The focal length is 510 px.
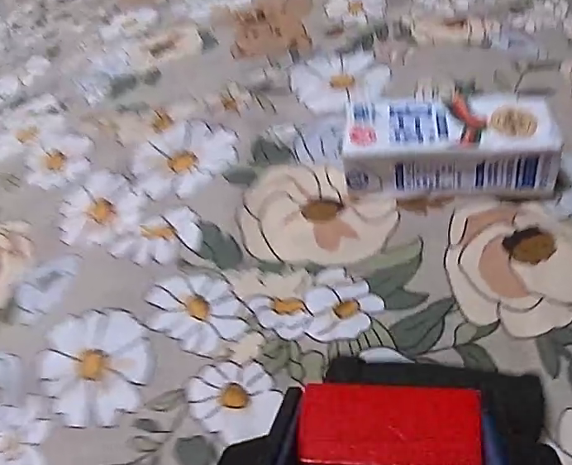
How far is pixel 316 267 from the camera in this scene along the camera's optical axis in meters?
0.254

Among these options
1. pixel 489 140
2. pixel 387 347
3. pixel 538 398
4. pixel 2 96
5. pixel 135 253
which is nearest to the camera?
pixel 538 398

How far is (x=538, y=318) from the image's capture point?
20.9cm

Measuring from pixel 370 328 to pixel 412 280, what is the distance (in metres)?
0.034

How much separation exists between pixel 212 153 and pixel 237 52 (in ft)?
0.513

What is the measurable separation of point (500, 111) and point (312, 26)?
0.834 ft

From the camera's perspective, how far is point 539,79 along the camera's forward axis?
34.0 cm

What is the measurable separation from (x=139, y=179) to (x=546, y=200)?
255 mm

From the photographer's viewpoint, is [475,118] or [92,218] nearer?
[475,118]

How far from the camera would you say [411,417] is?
0.320 feet

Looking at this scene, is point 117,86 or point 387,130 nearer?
point 387,130

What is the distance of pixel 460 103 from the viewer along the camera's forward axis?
27.6 centimetres

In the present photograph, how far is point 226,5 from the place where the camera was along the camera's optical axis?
556mm

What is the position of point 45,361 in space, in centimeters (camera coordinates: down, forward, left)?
(6.4, 24.4, 13.1)

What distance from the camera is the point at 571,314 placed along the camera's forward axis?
0.678 ft

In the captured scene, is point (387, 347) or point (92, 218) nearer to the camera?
point (387, 347)

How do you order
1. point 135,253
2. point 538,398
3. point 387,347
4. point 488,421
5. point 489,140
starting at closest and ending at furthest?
point 488,421 → point 538,398 → point 387,347 → point 489,140 → point 135,253

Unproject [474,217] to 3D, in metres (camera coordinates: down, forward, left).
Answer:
(-0.009, 0.256, -0.099)

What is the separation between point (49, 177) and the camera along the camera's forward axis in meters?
0.362

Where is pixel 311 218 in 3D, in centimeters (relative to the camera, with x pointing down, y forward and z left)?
(-0.8, 27.8, -1.4)

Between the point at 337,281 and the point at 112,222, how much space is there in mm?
151

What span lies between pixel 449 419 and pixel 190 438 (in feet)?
0.459

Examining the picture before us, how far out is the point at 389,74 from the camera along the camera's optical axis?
1.221 ft
